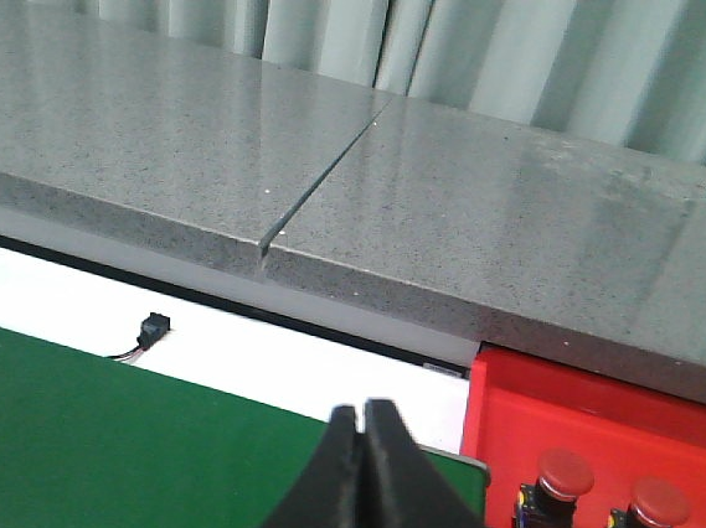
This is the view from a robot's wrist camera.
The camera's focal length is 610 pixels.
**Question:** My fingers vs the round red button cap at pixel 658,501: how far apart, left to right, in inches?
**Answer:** 7.6 inches right

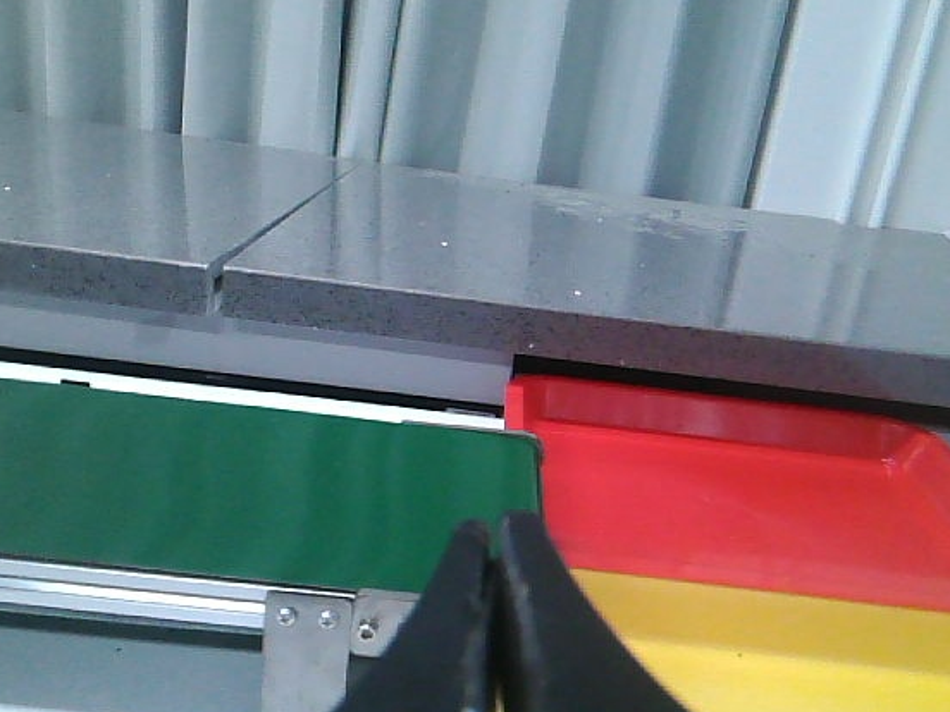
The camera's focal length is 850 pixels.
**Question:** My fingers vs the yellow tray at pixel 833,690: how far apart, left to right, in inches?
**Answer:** 6.2 inches right

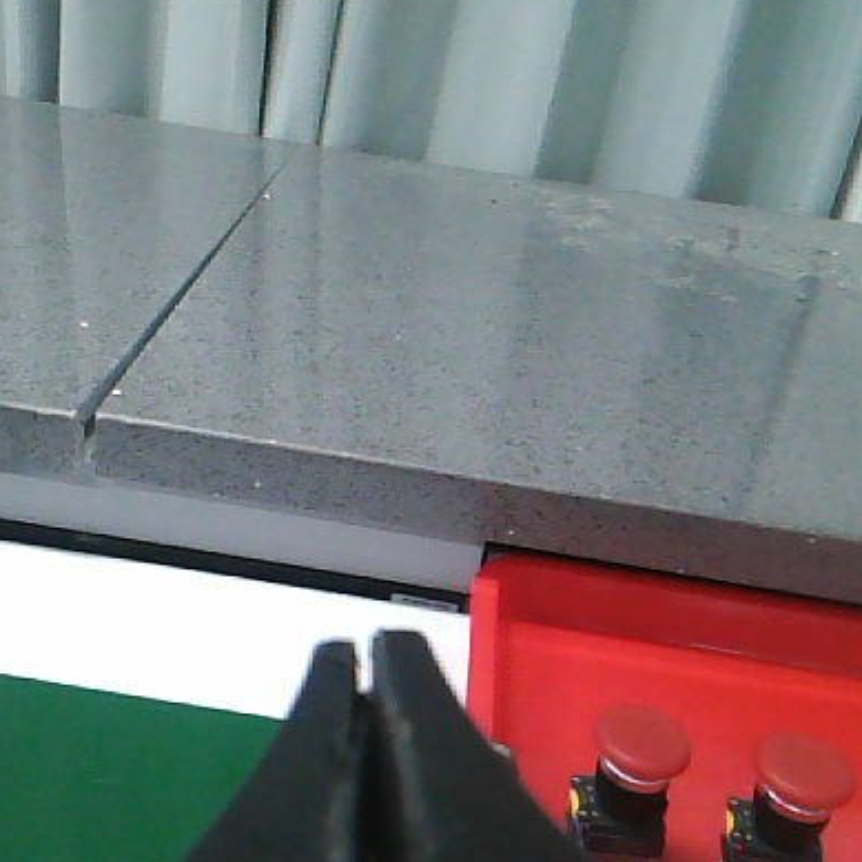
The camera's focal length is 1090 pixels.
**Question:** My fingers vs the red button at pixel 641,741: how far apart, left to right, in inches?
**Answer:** 4.3 inches right

